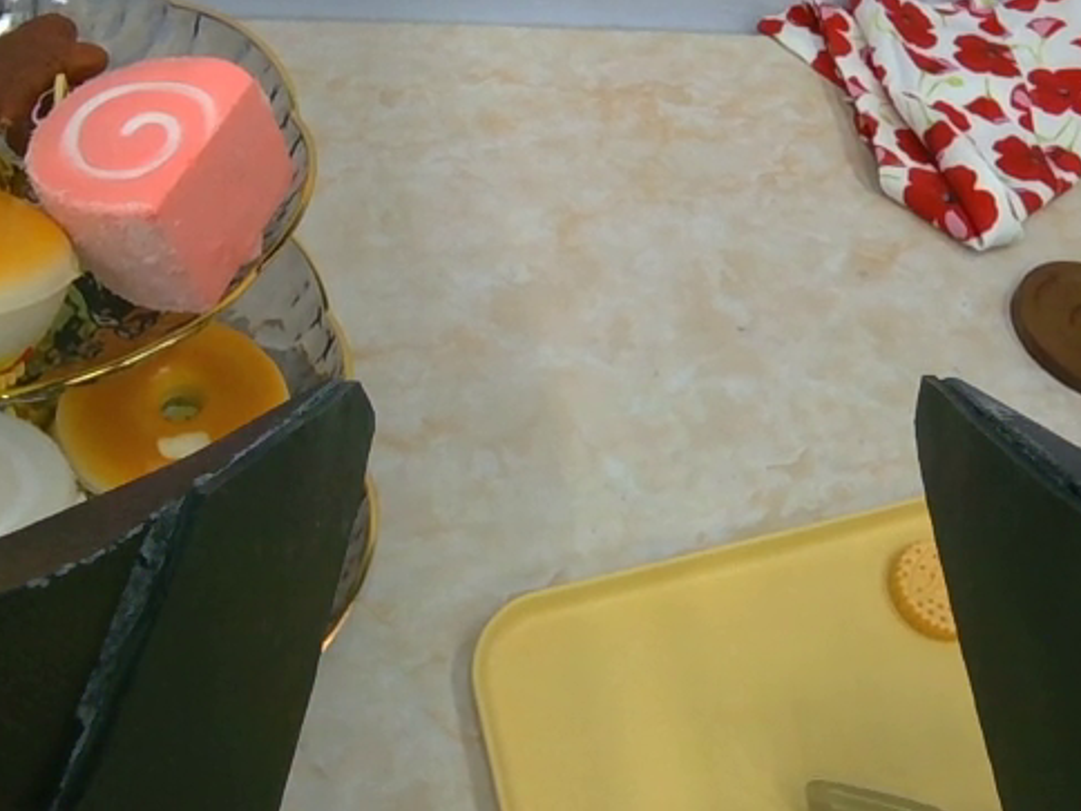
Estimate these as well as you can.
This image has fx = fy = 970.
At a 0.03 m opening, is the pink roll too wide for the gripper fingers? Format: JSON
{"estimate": true}

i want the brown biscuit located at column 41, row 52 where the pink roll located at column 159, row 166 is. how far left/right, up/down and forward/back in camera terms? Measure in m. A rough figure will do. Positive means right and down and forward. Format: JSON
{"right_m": 0.05, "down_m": 0.03, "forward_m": -0.03}

